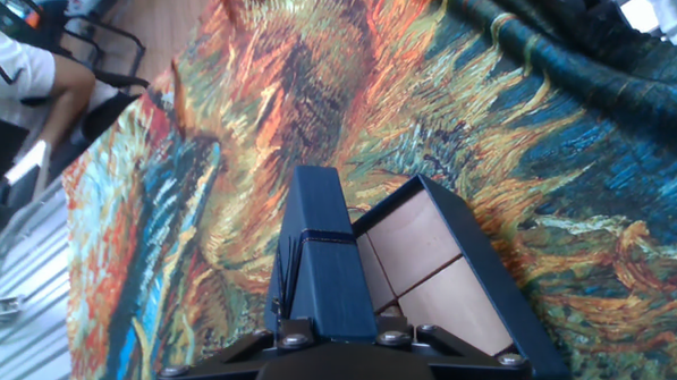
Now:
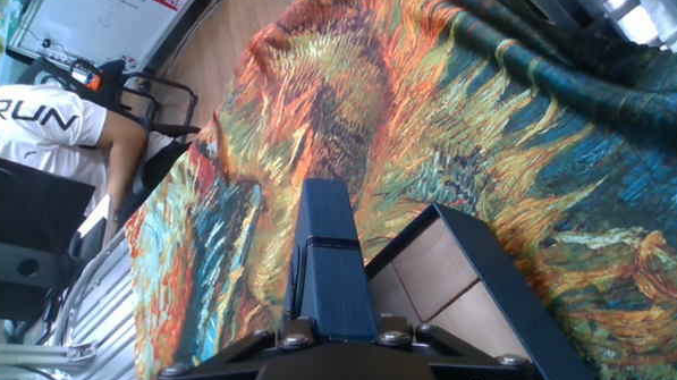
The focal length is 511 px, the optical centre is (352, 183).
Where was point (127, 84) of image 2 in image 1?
[69, 26]
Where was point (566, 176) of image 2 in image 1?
[552, 159]
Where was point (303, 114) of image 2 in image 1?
[274, 71]
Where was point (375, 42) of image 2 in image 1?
[360, 3]
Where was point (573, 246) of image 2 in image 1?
[553, 230]
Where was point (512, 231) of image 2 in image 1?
[490, 211]
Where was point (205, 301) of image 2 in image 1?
[150, 261]
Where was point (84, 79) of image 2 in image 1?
[21, 14]
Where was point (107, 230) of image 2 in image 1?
[40, 179]
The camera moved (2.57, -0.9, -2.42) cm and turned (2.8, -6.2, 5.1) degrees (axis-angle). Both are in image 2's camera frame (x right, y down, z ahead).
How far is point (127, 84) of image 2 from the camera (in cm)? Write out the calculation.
Same point in image 1: (69, 26)
Lens distortion: small
Without the rotation = (69, 26) rotated by (-2.8, 6.2, -5.1) degrees = (130, 82)
Parallax in x = 130 − 127 = 3 px, too small to triangulate
Depth ≈ 312.0 cm
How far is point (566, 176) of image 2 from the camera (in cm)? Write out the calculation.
Same point in image 1: (552, 159)
Lens distortion: small
Without the rotation = (552, 159) rotated by (-2.8, 6.2, -5.1) degrees = (616, 162)
Parallax in x = 616 − 566 = 50 px
Pixels from centre = 616 − 352 = 264 px
Depth = (focal length × move right − pixels from centre × move ahead) ÷ parallax = (511 × 2.57 − 264 × (-2.42)) ÷ 50 = (1313.27 − (-638.88)) ÷ 50 = 1952.15 ÷ 50 = 39.0 cm
